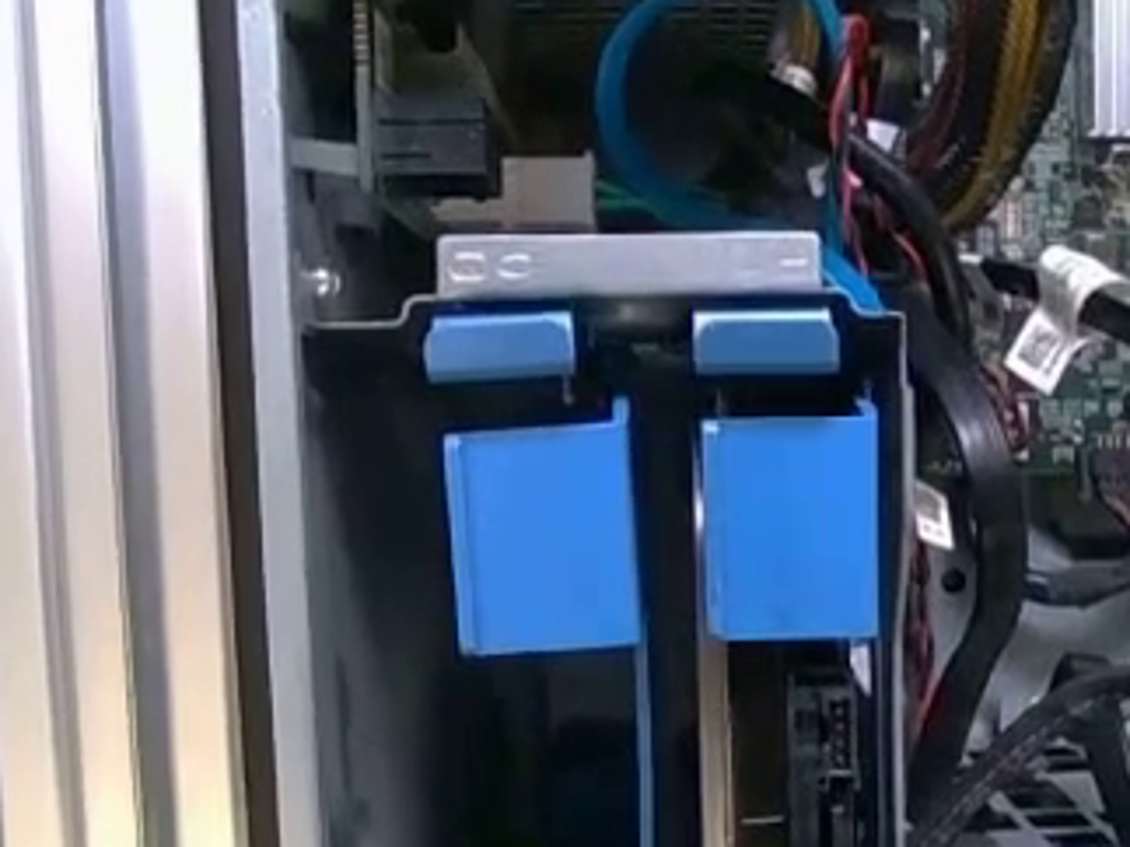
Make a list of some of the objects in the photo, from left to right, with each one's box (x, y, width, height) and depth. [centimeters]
- black cable: [847, 136, 129, 210], 21.4 cm
- black cable: [906, 304, 123, 512], 20.2 cm

